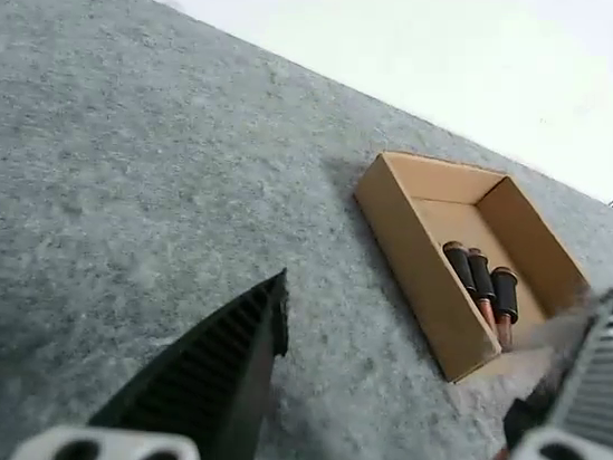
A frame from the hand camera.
Is the spot at <124, 230> further back in the scene than the spot at <141, 37>? Reply YES or NO.

NO

Is the spot at <86, 130> further back in the scene than the spot at <175, 326>? Reply YES or NO.

YES

Is the spot at <245, 417> further back in the scene than the spot at <347, 165>? Reply YES or NO.

NO

Distance of the spot at <170, 193> from the lens? Answer in mm. Just the number.

281

